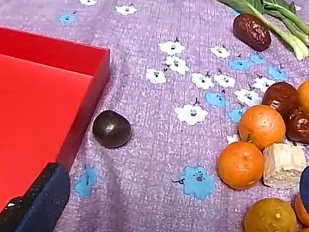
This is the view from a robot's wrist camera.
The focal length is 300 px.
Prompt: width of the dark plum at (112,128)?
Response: around 29 mm

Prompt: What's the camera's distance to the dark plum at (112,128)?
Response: around 207 mm

